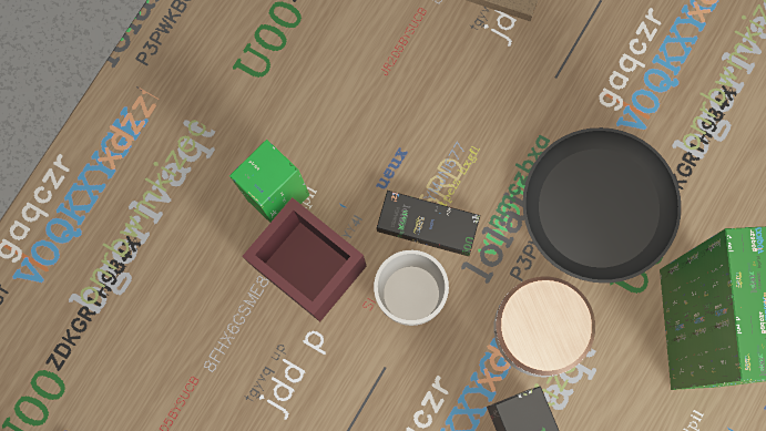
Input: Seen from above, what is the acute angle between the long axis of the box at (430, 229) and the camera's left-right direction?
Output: 16 degrees
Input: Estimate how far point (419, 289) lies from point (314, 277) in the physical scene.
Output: 9 centimeters
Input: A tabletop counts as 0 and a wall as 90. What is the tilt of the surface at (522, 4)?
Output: 1 degree
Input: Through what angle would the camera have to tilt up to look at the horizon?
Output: 78 degrees
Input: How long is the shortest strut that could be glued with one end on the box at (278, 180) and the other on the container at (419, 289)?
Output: 10 centimeters
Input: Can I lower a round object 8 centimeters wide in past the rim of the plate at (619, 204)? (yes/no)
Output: yes
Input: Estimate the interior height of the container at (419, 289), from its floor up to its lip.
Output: 5 centimeters
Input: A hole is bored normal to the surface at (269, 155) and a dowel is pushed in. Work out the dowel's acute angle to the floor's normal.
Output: 0 degrees
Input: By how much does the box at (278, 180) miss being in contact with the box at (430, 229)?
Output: 7 centimeters
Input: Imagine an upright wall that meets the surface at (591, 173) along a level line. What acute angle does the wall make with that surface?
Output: 90 degrees
